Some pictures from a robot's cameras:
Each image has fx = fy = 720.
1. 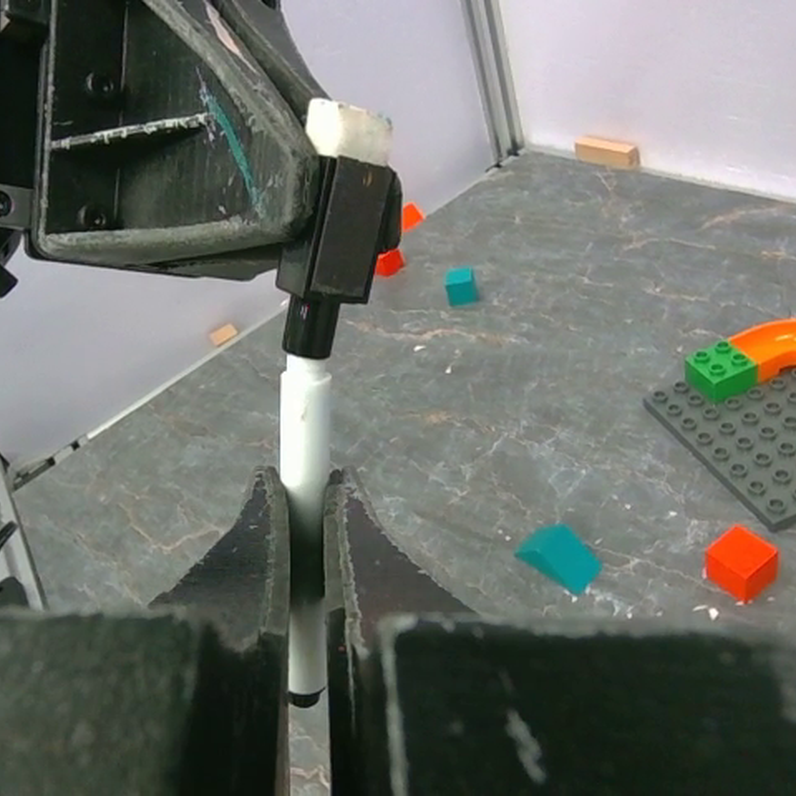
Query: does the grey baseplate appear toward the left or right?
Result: right
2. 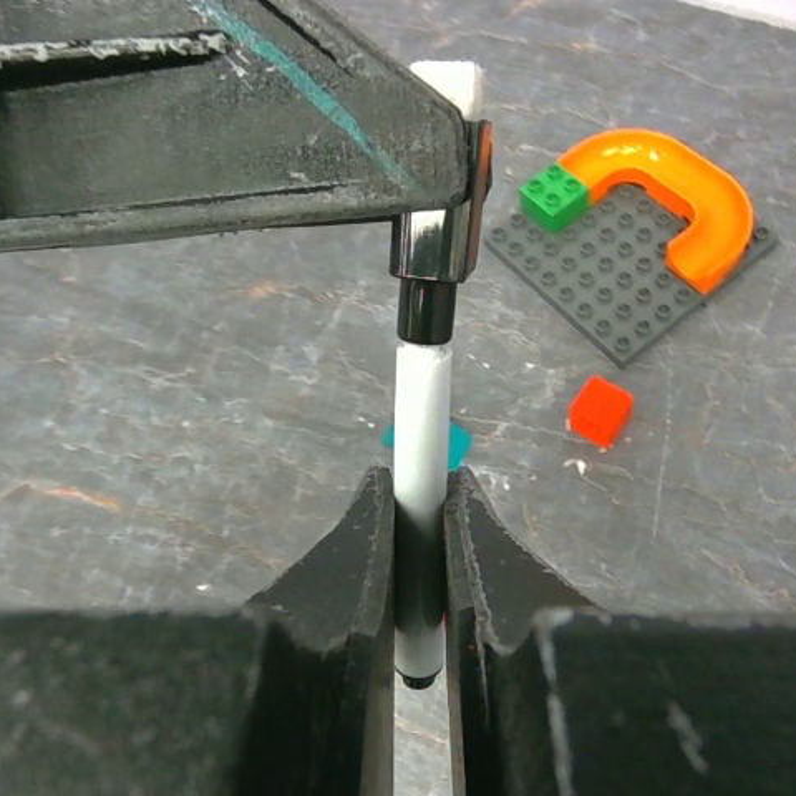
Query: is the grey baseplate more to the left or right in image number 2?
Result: right
